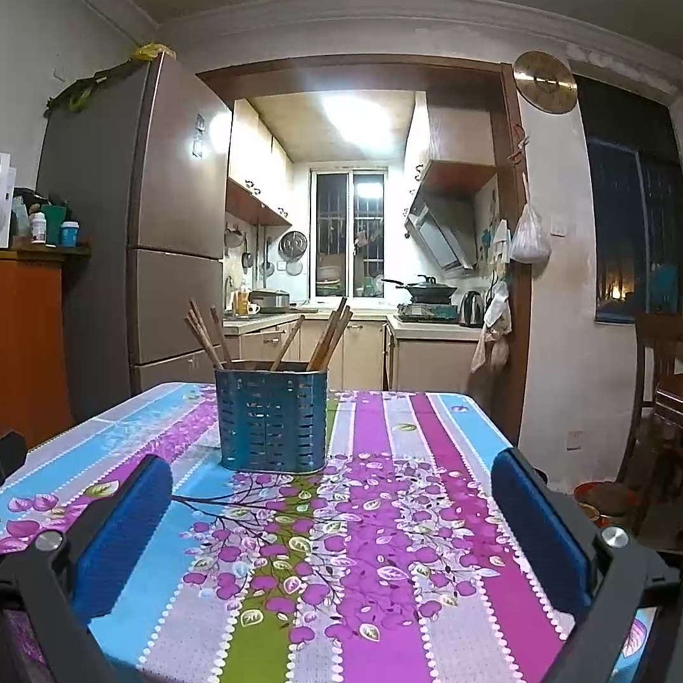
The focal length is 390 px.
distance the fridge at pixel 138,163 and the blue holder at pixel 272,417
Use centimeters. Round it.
roughly 97 cm
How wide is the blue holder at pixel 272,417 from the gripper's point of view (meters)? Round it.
I'd say 0.14 m.
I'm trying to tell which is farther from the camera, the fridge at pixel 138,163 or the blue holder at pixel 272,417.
the fridge
